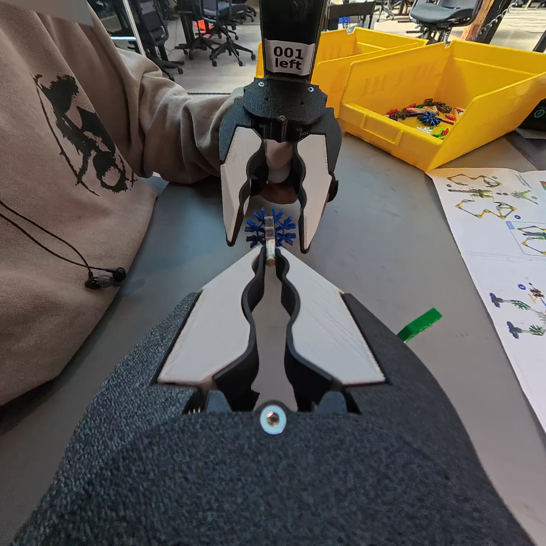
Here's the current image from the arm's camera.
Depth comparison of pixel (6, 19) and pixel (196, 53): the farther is pixel (196, 53).
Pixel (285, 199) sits 26.4 centimetres from the camera.
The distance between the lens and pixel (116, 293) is 24.0 centimetres.
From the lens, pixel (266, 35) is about 16.9 centimetres away.
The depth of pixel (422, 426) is 5.4 centimetres.
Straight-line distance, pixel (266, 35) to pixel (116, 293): 26.2 centimetres.
